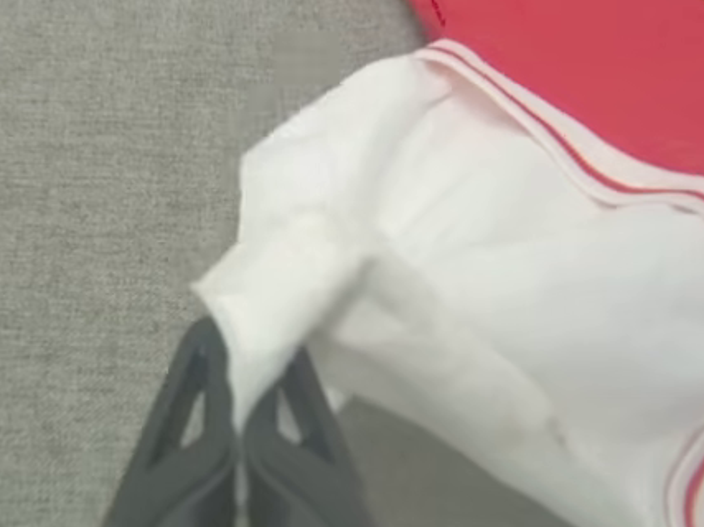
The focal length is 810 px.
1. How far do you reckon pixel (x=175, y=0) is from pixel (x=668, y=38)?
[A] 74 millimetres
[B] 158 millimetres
[B]
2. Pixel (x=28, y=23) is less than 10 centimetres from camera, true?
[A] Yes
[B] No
[B]
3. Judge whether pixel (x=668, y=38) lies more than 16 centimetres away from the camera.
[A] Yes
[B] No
[A]
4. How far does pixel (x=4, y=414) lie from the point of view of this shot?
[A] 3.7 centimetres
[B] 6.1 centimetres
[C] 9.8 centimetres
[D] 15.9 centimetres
[D]
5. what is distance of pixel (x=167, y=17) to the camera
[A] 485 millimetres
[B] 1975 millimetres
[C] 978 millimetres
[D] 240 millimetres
[D]
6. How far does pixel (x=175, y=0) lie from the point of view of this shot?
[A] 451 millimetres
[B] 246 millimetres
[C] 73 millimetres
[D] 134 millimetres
[B]
